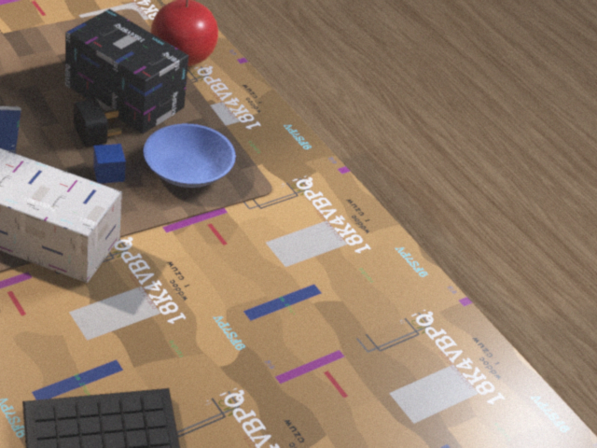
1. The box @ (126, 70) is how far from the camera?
4.4ft
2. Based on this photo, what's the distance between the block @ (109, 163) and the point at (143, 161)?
0.2ft
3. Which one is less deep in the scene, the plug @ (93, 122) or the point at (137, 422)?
the point at (137, 422)
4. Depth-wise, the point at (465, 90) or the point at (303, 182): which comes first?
the point at (303, 182)
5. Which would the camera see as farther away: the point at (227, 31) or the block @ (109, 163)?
the point at (227, 31)
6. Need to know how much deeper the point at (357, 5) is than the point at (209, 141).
5.0ft
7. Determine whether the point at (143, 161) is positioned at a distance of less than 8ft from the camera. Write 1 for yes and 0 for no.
1
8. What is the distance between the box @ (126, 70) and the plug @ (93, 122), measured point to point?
0.2ft
